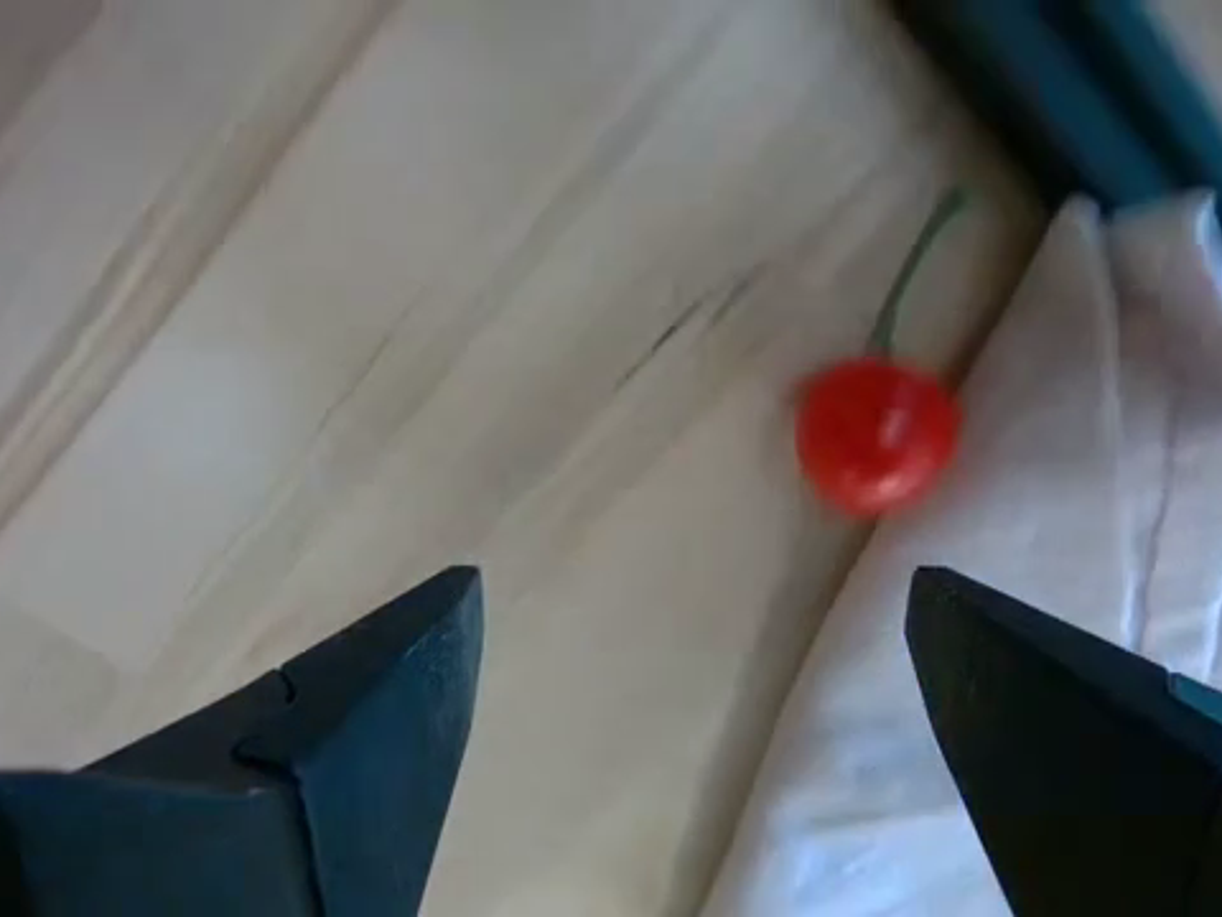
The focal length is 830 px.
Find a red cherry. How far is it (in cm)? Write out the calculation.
Location: (877, 424)
Edge pixels: (848, 513), (897, 366)
Size in the image = √((897 - 848)² + (513 - 366)²) = 155 px
Real size ≈ 2.6 cm
Depth = focal length · real size / size in the image = 830 · 2.6 / 155 = 13.9 cm
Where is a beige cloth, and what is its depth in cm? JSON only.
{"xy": [1098, 505], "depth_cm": 12.6}
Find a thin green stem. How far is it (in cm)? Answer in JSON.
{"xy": [950, 202], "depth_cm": 13.9}
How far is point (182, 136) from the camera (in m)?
0.12
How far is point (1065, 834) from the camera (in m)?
0.07
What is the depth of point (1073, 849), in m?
0.07
